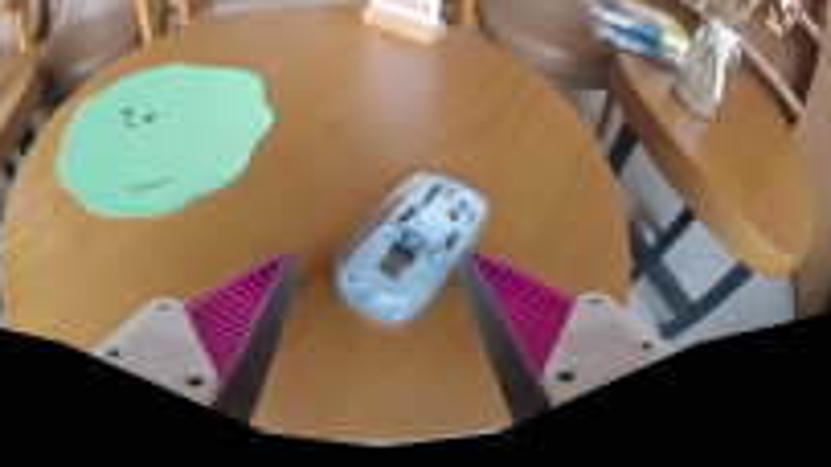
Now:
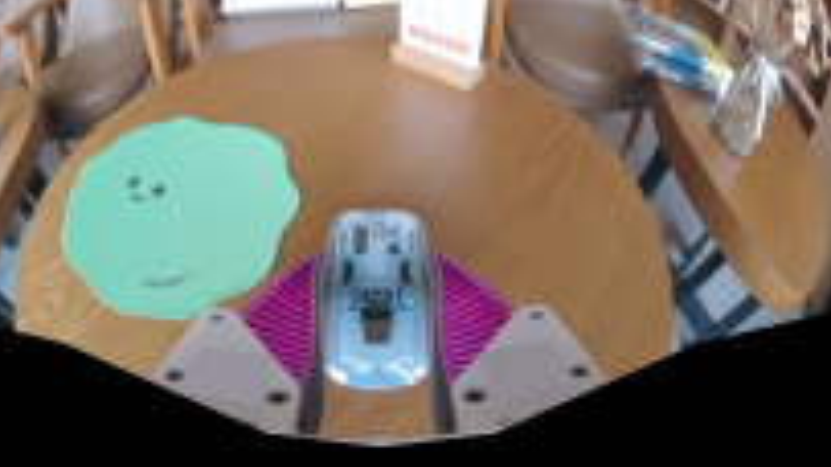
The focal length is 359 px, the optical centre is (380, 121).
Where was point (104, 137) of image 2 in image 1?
[101, 82]
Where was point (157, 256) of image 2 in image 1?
[143, 166]
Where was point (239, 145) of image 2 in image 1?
[223, 81]
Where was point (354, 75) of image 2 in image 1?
[328, 32]
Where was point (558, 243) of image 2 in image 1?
[503, 160]
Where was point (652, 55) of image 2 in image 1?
[610, 26]
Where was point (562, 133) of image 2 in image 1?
[513, 79]
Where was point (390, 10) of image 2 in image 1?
out of view
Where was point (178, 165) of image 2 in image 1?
[168, 98]
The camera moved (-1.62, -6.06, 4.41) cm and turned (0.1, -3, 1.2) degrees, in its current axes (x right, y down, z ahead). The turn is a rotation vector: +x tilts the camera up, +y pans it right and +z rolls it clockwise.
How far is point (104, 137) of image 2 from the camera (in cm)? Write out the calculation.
In image 1: (101, 82)
Lens distortion: too large to triangulate
Depth ~ 32.8 cm
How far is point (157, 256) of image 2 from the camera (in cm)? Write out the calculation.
In image 1: (143, 166)
Lens distortion: too large to triangulate
Depth ~ 22.2 cm
